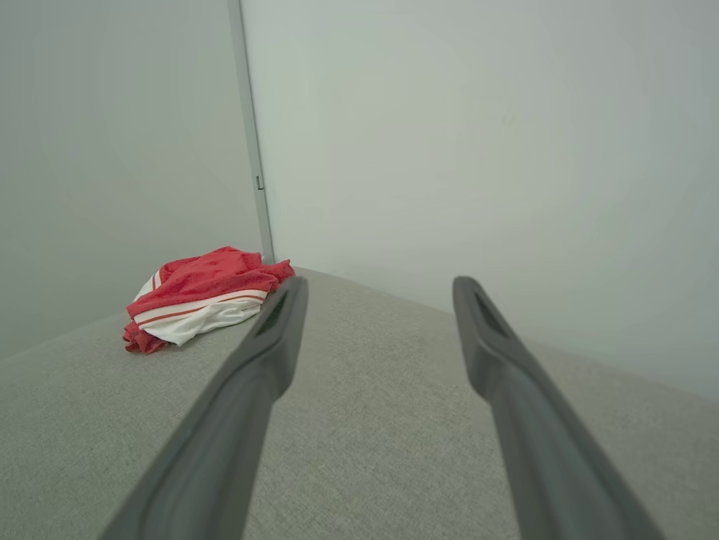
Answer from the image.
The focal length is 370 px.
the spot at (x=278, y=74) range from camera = 33.6 inches
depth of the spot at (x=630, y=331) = 20.0 inches
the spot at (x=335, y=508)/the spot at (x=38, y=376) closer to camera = The spot at (x=335, y=508)
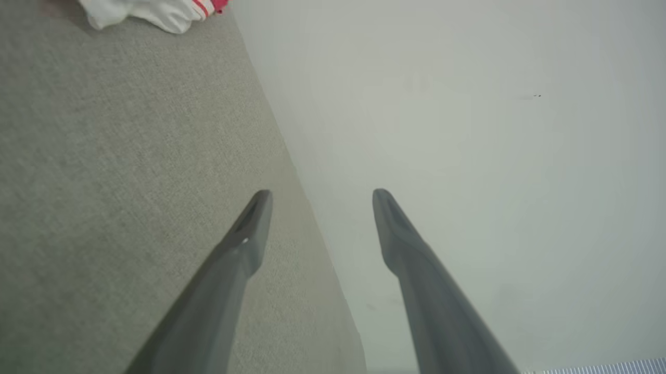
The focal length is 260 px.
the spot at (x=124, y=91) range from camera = 6.1 inches
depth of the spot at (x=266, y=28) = 21.0 inches
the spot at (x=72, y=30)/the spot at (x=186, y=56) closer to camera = The spot at (x=72, y=30)
